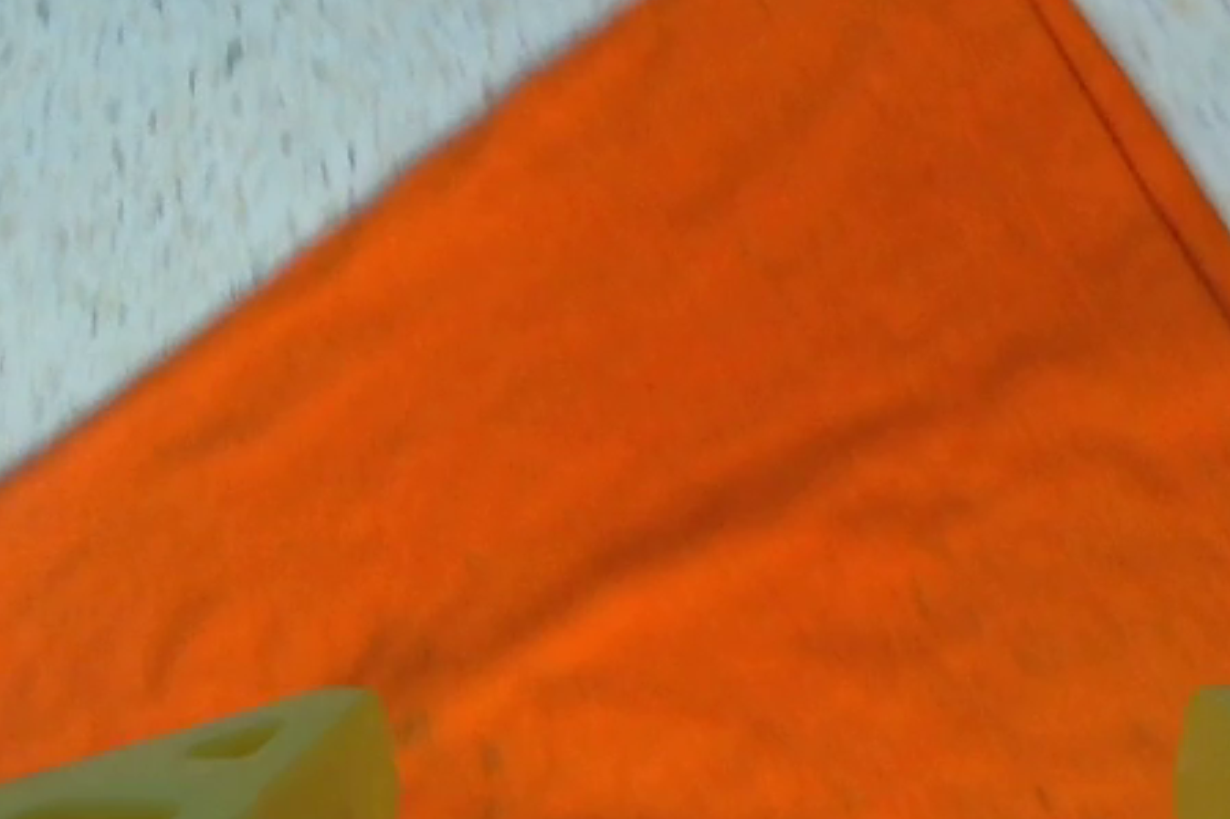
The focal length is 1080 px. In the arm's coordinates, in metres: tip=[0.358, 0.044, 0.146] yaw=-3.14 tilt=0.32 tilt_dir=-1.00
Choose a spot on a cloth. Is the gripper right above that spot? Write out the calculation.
Cloth: pixel (790, 450)
Spot straight below the gripper: (889, 390)
Gap right in the picture ≈ -0.021 m
Gap up in the picture ≈ -0.014 m
Picture right, in the arm's axes = (cos(yaw), sin(yaw)) = (cos(-3.14), sin(-3.14)) = (-1.000, -0.002)
Picture up, in the arm's axes = (-sin(yaw), cos(yaw)) = (0.002, -1.000)
Move = gap right × picture right + gap up × picture up = -0.021 × (-1.000, -0.002) + (-0.014) × (0.002, -1.000) = (0.021, 0.014) m
Goal = tip + move = (0.358, 0.044) + (0.021, 0.014) = (0.379, 0.058) m
Distance to move = √(0.021² + 0.014²) = 0.025 m
Lined up (within 0.02 m)? 0.025 ≥ 0.02, so no
